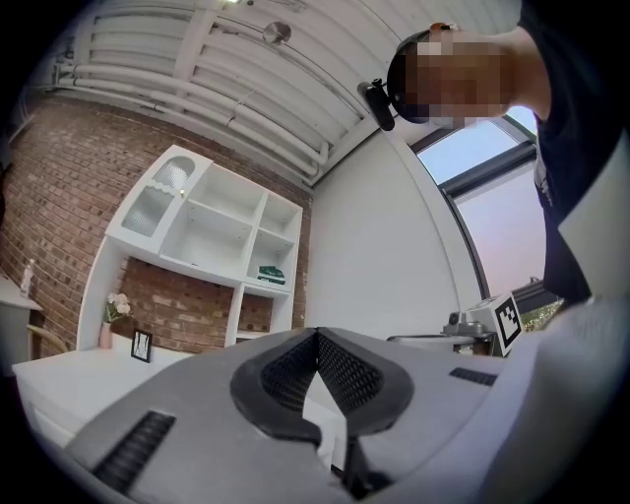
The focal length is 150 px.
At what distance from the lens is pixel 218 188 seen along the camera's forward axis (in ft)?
3.028

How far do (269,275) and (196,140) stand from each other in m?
1.568

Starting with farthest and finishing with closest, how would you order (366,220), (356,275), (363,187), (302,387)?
(363,187), (366,220), (356,275), (302,387)

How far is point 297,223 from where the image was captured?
43.00 inches

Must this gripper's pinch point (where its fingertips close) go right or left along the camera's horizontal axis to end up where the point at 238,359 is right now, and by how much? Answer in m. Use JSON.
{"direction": "left", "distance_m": 0.044}

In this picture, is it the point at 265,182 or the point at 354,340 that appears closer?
the point at 354,340

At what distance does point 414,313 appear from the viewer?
1.991ft

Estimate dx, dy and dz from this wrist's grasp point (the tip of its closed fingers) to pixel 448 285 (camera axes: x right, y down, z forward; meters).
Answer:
(0.586, 0.101, 0.420)

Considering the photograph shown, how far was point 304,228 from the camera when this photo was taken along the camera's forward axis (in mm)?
1574

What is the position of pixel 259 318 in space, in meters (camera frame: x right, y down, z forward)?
(-0.403, 0.474, 0.965)

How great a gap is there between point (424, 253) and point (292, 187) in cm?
154.7

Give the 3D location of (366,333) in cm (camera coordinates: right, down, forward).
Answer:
(28.7, 46.4, 76.0)

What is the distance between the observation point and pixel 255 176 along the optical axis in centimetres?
138.1

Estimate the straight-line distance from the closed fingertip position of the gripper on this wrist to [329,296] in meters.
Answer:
1.010

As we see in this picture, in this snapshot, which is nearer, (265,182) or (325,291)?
(325,291)

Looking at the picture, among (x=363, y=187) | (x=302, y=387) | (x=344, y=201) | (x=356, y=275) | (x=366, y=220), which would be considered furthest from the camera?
(x=344, y=201)

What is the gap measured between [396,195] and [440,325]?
81.8 cm

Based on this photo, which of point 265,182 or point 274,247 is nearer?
point 274,247

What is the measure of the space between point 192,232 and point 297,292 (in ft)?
3.019

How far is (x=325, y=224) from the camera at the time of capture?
4.709 feet

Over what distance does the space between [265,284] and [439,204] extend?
40.81 inches

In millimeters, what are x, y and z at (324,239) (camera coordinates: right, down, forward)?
(75, -112, 1367)

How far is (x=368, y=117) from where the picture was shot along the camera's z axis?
1.215 m

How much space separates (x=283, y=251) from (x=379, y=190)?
861mm

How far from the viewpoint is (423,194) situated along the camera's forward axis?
2.387 feet

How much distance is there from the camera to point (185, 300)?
70.1cm

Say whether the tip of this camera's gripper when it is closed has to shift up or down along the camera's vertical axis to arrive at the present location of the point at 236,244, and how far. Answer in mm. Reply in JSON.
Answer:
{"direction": "up", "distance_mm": 104}
